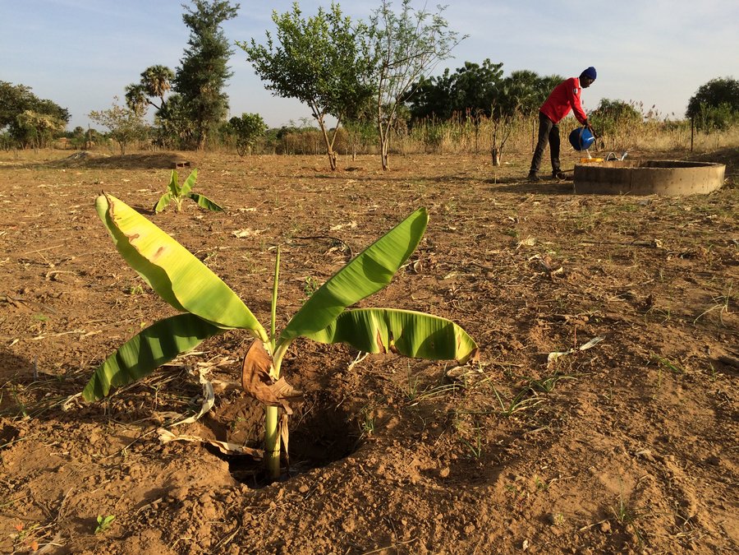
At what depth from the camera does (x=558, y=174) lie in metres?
10.6

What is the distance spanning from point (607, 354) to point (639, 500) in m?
1.27

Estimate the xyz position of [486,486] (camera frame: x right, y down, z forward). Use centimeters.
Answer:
(46, 83, 203)

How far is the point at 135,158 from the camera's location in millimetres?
21297

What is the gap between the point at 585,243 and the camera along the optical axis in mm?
5551

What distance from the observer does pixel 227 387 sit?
2850 millimetres

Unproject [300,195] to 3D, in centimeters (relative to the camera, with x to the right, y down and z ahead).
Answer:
(-135, -162, 1009)

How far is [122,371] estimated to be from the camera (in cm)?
229

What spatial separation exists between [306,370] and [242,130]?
75.0ft

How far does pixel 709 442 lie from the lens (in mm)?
2254

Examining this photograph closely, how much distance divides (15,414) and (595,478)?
2.79 m

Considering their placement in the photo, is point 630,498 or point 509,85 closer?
point 630,498

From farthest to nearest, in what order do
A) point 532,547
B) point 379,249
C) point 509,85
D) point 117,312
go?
point 509,85, point 117,312, point 379,249, point 532,547

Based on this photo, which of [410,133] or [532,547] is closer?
[532,547]

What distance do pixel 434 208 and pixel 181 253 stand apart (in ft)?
20.5

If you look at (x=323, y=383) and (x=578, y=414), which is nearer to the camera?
(x=578, y=414)

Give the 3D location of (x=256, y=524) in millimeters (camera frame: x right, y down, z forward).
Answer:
(-419, 916, 1896)

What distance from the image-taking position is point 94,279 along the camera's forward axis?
4754 mm

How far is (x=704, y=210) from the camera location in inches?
273

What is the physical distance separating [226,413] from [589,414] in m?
1.85

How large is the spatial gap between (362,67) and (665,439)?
14.2 m

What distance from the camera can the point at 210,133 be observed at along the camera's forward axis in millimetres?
27688

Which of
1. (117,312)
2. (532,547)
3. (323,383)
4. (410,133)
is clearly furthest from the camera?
(410,133)
